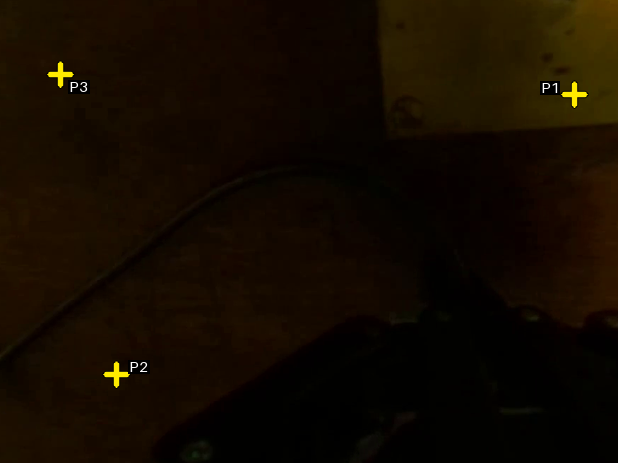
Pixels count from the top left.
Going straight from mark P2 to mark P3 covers 10.9 cm.
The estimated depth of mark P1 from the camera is 13.8 cm.
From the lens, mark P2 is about 20.5 cm away.
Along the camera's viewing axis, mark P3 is 16.9 cm out.
